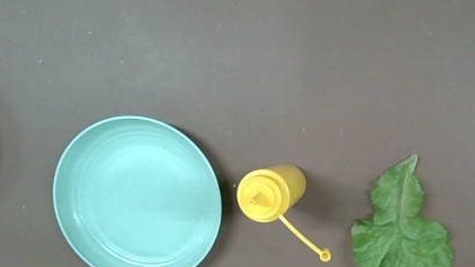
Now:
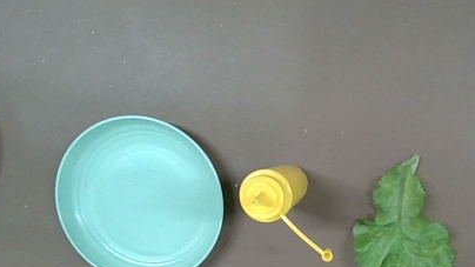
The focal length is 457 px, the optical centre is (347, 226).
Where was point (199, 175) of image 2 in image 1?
[197, 176]
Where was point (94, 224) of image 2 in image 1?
[92, 224]
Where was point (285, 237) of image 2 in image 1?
[283, 236]
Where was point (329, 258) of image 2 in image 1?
[327, 258]
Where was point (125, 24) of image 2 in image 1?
[122, 24]
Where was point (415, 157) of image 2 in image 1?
[413, 156]
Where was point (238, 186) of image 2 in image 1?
[235, 186]
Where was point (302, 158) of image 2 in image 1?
[300, 158]
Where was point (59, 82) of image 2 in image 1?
[56, 83]
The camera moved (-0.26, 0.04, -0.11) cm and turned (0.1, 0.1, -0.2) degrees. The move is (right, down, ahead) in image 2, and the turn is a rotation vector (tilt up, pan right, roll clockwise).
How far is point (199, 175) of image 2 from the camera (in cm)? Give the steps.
Match in image 1: (197, 176)
Lens distortion: small
Without the rotation = (197, 176) rotated by (-0.1, -0.1, 0.2) degrees = (196, 176)
Shift in x = 196 - 199 = -3 px, too small to triangulate
Estimated depth ≈ 53.4 cm
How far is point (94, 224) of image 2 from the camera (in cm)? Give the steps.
Match in image 1: (92, 224)
Lens distortion: small
Without the rotation = (92, 224) rotated by (-0.1, -0.1, 0.2) degrees = (91, 224)
Shift in x = 91 - 94 = -3 px, too small to triangulate
Estimated depth ≈ 55.0 cm
